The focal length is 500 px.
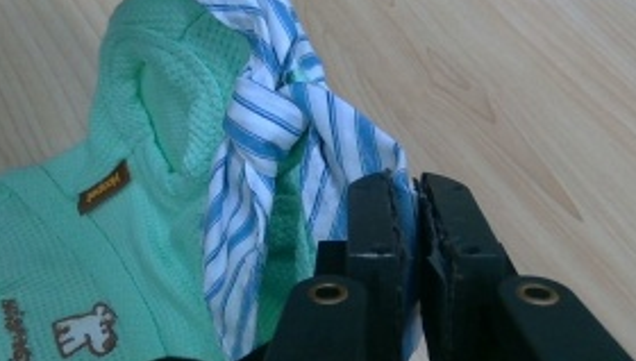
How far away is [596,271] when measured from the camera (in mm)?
238

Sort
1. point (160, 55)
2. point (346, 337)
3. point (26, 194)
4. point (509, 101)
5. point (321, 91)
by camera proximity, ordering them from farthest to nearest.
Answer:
point (509, 101) > point (26, 194) > point (160, 55) > point (321, 91) > point (346, 337)

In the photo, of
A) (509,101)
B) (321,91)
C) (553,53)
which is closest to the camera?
(321,91)

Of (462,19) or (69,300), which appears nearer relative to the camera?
(69,300)

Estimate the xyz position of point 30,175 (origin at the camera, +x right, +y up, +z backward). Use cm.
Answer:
(-13.1, 0.2, -23.9)

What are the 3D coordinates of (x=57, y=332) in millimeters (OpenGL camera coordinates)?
(-103, -61, -205)

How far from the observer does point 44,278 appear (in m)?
0.217

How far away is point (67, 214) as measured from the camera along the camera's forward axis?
9.07 inches

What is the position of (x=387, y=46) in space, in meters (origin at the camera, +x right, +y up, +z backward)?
(0.042, 0.080, -0.292)

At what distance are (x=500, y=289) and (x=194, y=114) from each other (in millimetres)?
94

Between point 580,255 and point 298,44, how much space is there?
20.1 cm

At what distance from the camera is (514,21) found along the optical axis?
0.311 meters

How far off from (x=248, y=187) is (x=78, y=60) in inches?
8.25

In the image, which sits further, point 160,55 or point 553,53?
point 553,53

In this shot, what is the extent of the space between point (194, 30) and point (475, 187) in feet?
0.569

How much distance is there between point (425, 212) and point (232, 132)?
0.142 feet

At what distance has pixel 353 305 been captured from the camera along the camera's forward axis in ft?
0.215

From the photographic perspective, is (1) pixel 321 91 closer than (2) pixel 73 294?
Yes

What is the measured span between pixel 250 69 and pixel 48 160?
0.571ft

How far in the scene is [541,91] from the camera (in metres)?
0.287

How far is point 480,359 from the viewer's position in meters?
0.075

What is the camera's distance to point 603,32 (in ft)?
1.031

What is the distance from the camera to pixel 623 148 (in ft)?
0.899
